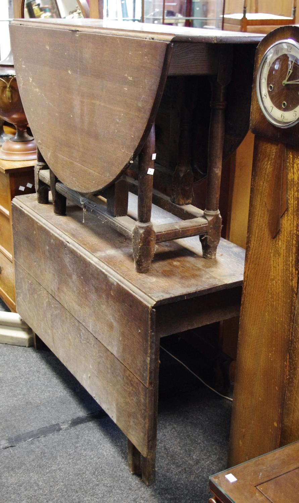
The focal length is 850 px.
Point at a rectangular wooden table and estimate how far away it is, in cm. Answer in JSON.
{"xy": [115, 307], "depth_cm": 297.6}
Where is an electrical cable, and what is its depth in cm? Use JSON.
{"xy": [196, 375], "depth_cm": 376.0}
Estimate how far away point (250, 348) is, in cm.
272.4
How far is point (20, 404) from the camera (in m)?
3.564
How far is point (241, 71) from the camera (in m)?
2.941
